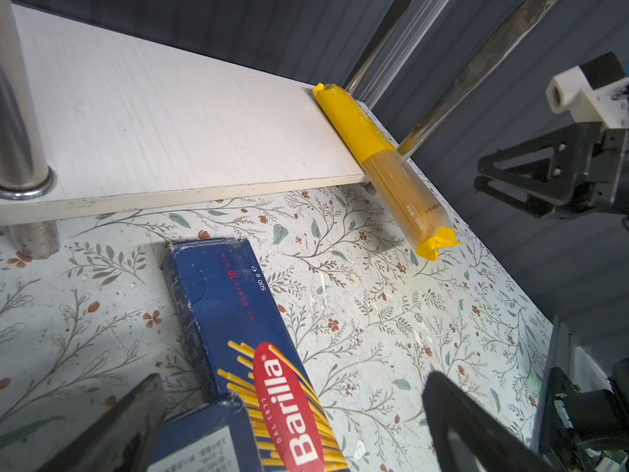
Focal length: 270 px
Is the gripper going to be short of the yellow bag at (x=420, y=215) even after moving 50 centimetres in the direction it points? (Y/N)
N
What lateral offset separates the yellow bag from the gripper's fingertips? Answer in centimeters. Count left as positive.
-16.1
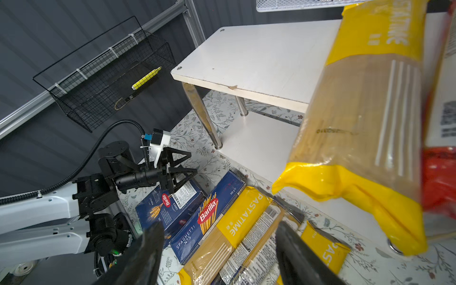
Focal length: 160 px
Is the gripper going to be short of the end yellow bag at (x=353, y=158) even after moving 5.2 centimetres in the direction it points? (Y/N)
N
What lateral offset separates the end yellow bag at (x=353, y=158) from the gripper's fingertips? Answer in centimeters. Use signs: + is left.
-8.9
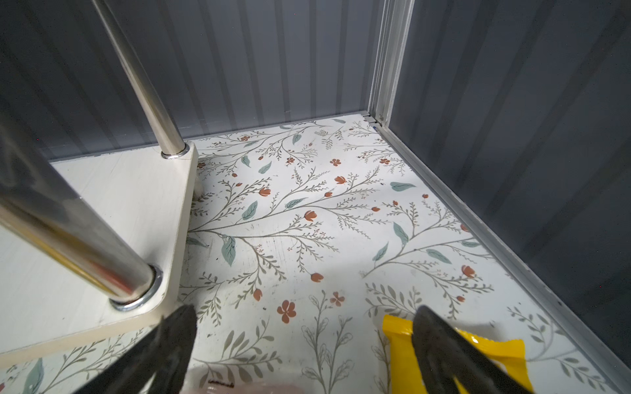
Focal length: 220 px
Is the gripper going to be short of the outermost yellow bag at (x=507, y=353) even after moving 1.2 centimetres in the direction it points? (Y/N)
Y
What lateral offset separates the outermost yellow bag from the gripper's fingertips? Answer in centimeters. Use signs: + is left.
-13.9
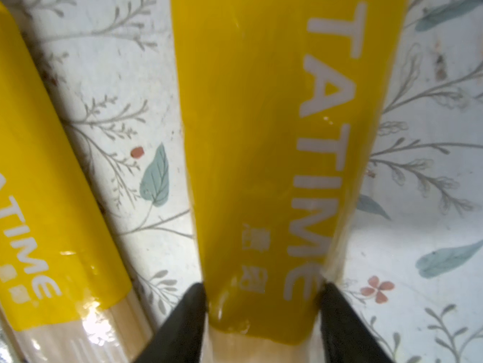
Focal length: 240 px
Is the gripper going to be short of the end yellow bag at (x=9, y=178) even after moving 2 centimetres in the direction it points? (Y/N)
Y
What lateral offset separates the end yellow bag at (x=9, y=178) from the gripper's fingertips? Answer in centimeters. Use signs: + is left.
11.9
